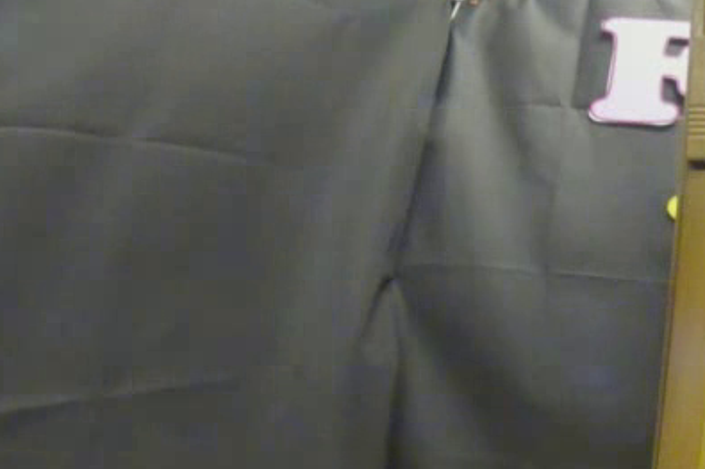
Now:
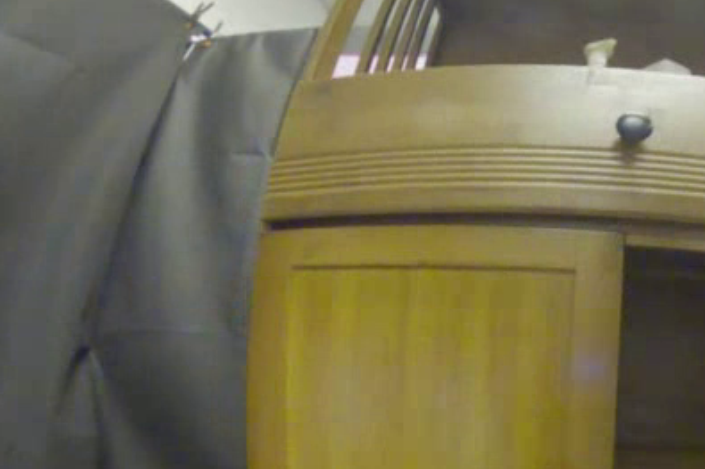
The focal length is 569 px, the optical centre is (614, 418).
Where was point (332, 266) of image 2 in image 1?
out of view
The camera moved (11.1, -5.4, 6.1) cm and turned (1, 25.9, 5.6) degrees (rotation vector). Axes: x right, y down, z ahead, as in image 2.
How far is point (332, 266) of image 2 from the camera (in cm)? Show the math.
Same point in image 1: out of view, so can't triangulate
Estimated depth ≈ 35.9 cm
